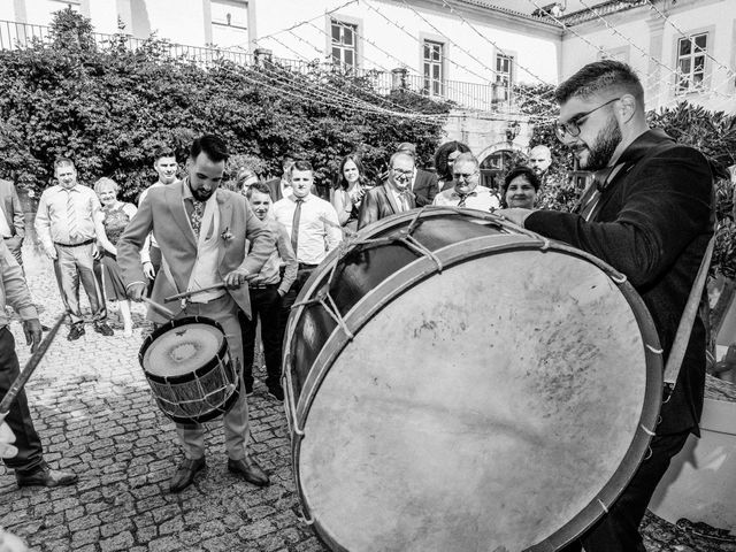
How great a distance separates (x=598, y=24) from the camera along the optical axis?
25828 mm

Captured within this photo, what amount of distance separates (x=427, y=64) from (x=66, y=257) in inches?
748

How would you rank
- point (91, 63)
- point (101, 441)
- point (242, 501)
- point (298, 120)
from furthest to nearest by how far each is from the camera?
1. point (298, 120)
2. point (91, 63)
3. point (101, 441)
4. point (242, 501)

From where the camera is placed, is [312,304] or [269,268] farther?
[269,268]

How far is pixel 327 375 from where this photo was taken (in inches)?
57.9

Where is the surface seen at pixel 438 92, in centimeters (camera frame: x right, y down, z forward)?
(290, -752, 2270)

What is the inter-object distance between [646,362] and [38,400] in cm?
502

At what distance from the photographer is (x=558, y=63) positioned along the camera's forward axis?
28.4 m

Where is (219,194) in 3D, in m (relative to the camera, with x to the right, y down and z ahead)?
(-0.99, -0.54, 3.69)

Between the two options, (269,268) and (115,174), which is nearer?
(269,268)

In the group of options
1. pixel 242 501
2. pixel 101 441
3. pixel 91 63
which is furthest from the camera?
pixel 91 63

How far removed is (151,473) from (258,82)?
1304 centimetres

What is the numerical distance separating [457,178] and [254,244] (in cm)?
240

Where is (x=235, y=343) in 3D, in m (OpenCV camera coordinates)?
(-0.90, 0.45, 3.74)

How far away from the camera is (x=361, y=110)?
17.4m

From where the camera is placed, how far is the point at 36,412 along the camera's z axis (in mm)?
4688

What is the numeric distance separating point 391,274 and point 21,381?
1.27 metres

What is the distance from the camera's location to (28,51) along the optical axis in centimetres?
1173

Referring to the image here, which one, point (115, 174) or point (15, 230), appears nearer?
point (15, 230)

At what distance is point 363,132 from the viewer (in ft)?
57.3

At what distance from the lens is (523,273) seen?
1.60 m

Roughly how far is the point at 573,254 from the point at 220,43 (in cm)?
1855

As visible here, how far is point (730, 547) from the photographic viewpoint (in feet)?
9.23
